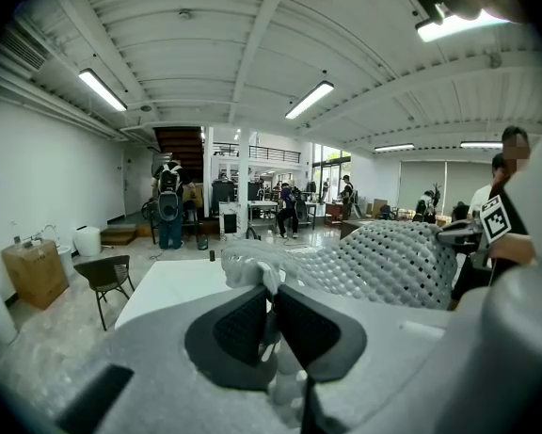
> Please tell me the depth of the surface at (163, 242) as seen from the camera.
About 2.41 metres
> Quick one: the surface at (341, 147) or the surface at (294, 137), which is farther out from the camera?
The surface at (341, 147)
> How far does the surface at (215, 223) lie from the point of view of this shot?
About 3.54 metres
